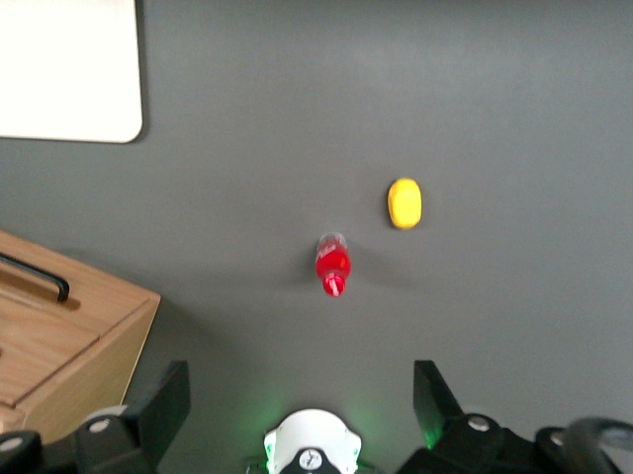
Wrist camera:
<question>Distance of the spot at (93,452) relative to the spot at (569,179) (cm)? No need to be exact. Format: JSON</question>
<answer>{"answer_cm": 73}</answer>
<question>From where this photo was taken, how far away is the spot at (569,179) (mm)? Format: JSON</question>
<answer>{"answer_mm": 633}</answer>
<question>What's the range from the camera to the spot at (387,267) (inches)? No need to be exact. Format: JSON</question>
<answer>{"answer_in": 26}</answer>
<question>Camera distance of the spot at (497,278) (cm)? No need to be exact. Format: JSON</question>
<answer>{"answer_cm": 68}</answer>
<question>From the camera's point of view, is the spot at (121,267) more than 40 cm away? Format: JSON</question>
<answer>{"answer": true}</answer>
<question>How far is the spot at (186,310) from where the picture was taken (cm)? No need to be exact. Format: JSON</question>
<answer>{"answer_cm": 69}</answer>
